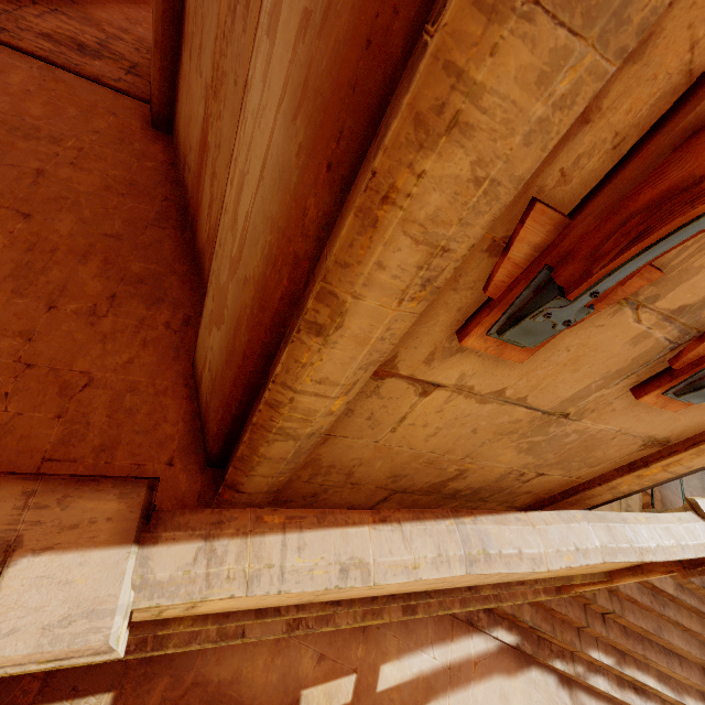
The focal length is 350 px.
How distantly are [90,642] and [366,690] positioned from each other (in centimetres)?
396

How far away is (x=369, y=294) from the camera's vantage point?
1.06m

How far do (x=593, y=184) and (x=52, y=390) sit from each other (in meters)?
3.46

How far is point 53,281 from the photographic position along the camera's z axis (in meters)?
3.22

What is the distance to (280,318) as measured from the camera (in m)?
1.62

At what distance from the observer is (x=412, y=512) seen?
201cm

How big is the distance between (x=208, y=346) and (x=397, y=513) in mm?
1737

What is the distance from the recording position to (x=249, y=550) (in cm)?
153

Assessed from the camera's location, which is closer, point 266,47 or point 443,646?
point 266,47

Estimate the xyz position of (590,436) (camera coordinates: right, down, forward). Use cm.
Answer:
(140, 50, 207)

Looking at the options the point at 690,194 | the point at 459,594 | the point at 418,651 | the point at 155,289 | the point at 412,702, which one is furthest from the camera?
the point at 418,651

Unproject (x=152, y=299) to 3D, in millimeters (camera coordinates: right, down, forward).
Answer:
(-2022, -540, 3564)

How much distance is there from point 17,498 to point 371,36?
1.91m

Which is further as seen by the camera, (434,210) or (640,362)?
(640,362)

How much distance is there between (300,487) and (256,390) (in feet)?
2.87

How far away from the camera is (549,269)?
3.45ft

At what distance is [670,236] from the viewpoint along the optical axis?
2.80 ft

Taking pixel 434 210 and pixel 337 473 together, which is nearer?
pixel 434 210

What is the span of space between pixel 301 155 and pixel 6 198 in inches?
164

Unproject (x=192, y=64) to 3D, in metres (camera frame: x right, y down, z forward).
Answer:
(-1.86, -3.35, 4.10)

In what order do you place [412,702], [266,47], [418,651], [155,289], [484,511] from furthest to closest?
[418,651] → [412,702] → [155,289] → [484,511] → [266,47]

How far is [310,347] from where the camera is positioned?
1.24 metres

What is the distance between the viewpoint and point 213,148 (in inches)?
130
